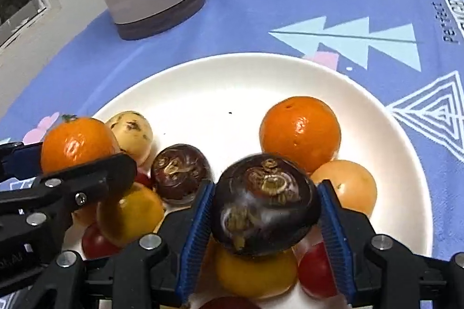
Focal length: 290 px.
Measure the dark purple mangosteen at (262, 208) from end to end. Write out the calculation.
Real span ≈ 4.1 cm
Edges: (224, 170), (297, 243)
Apparent span = √((297 − 224)² + (243 − 170)²) = 103 px
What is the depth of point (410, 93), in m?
0.217
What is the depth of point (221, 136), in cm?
21.3
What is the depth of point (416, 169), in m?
0.130
